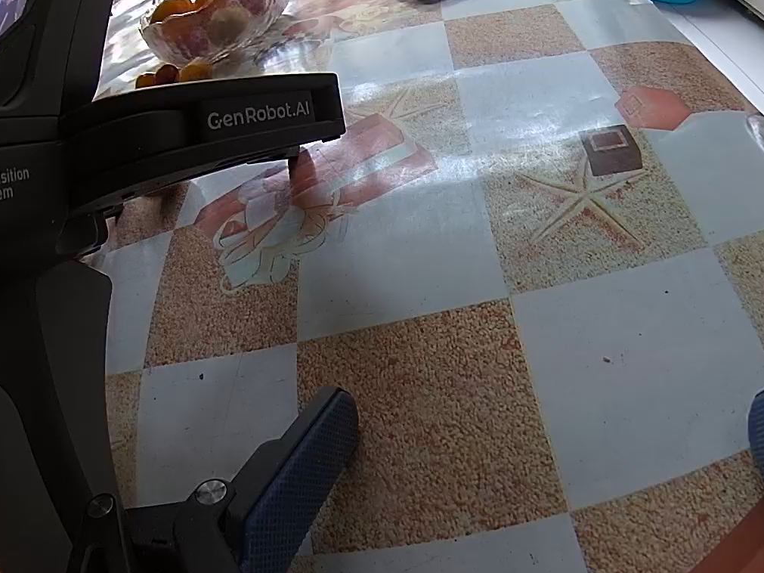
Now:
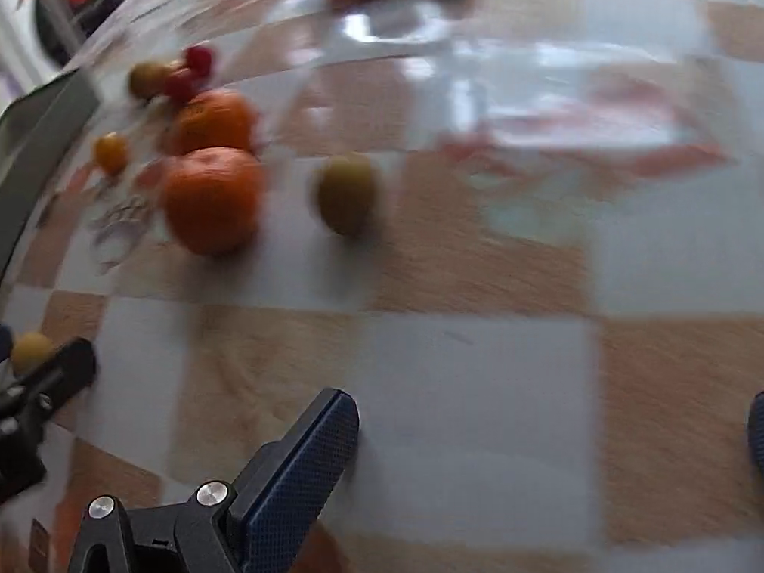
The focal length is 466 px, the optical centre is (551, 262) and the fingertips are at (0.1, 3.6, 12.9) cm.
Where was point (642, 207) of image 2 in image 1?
[350, 233]
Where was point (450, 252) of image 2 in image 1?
[200, 307]
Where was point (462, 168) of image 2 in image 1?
[215, 233]
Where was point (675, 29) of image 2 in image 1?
[416, 56]
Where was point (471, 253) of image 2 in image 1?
[215, 305]
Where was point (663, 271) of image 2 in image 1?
[359, 288]
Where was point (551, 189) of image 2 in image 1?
[276, 235]
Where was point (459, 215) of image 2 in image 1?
[208, 274]
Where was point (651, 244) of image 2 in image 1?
[352, 266]
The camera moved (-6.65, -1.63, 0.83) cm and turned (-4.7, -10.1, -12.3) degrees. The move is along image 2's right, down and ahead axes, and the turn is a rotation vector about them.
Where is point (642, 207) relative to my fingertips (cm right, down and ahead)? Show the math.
Match in image 1: (350, 233)
Lens distortion: too large to triangulate
Estimated depth ≈ 14.6 cm
Right of the camera = (x - centre x) * depth / focal length = (642 - 551) * 14.6 / 466 = 2.9 cm
Down from the camera = (y - centre y) * depth / focal length = (207 - 262) * 14.6 / 466 = -1.7 cm
From the fingertips = (right, down, depth) - fingertips = (2.9, -1.7, 14.6) - (0.1, 3.6, 12.9) = (2.8, -5.3, 1.7) cm
Is that point where the fingertips would close? no
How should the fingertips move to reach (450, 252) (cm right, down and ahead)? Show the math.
Match in image 1: (200, 307)
Lens distortion: too large to triangulate
Estimated depth ≈ 13.8 cm
Right of the camera = (x - centre x) * depth / focal length = (450 - 551) * 13.8 / 466 = -3.0 cm
Down from the camera = (y - centre y) * depth / focal length = (252 - 262) * 13.8 / 466 = -0.3 cm
From the fingertips = (right, down, depth) - fingertips = (-3.0, -0.3, 13.8) - (0.1, 3.6, 12.9) = (-3.1, -3.9, 0.9) cm
Is that point where the fingertips would close? no
